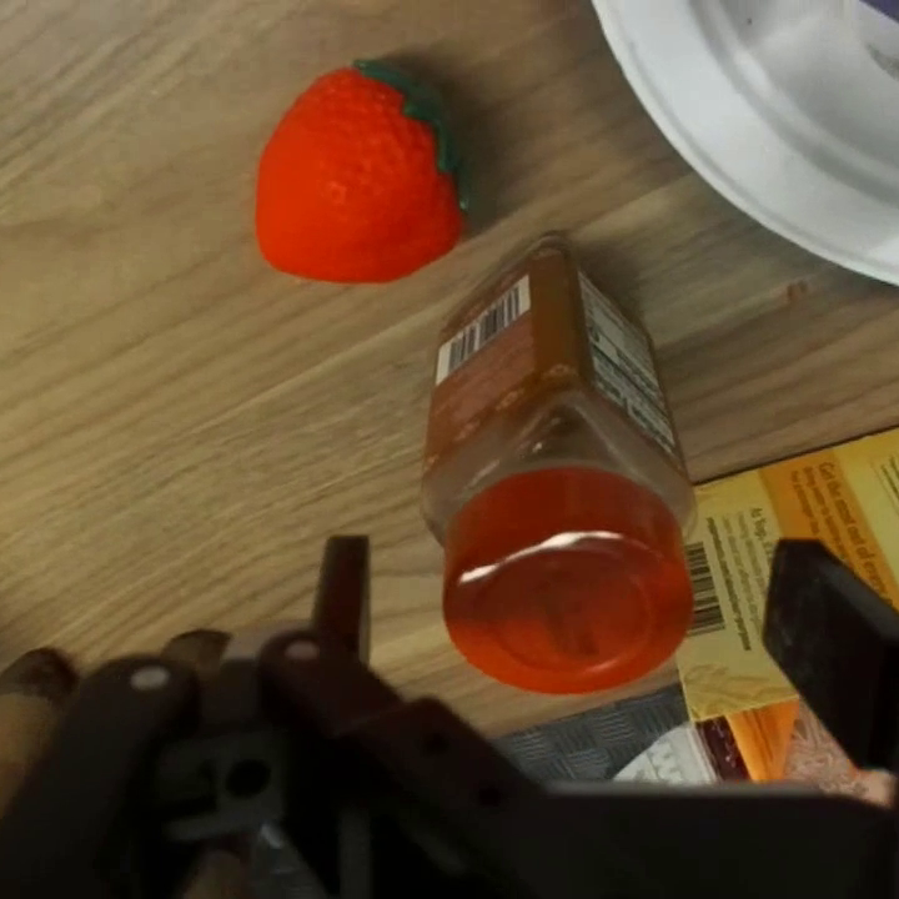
The picture puts the red-orange strawberry-shaped toy at a depth of 18.6 centimetres.
The red-capped spice bottle lies at roughly 17.0 centimetres from the camera.
The span of the red-orange strawberry-shaped toy from edge to edge is 4.5 centimetres.
